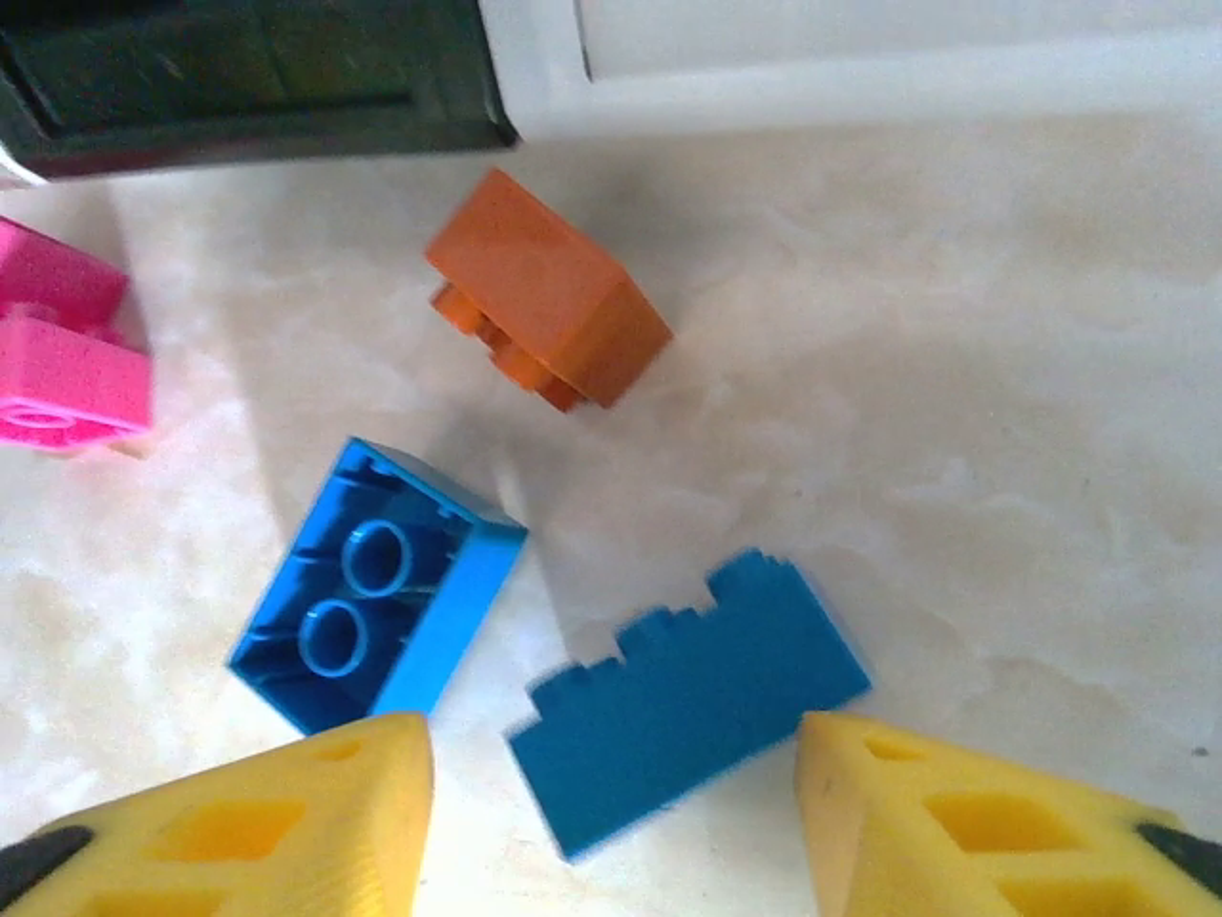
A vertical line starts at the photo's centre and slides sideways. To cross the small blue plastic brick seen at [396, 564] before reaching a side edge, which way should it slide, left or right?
left
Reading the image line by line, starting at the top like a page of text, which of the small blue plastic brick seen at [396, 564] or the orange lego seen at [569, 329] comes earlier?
the orange lego
